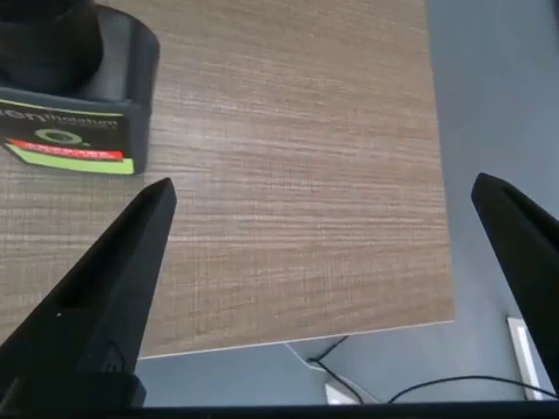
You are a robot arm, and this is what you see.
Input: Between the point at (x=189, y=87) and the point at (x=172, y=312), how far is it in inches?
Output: roughly 5.4 in
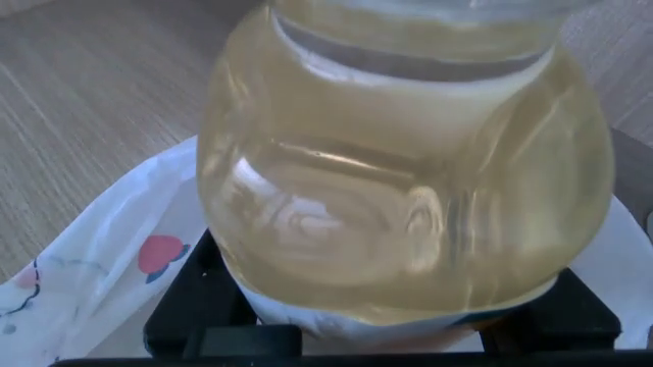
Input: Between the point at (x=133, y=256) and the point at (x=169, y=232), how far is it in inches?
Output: roughly 1.0 in
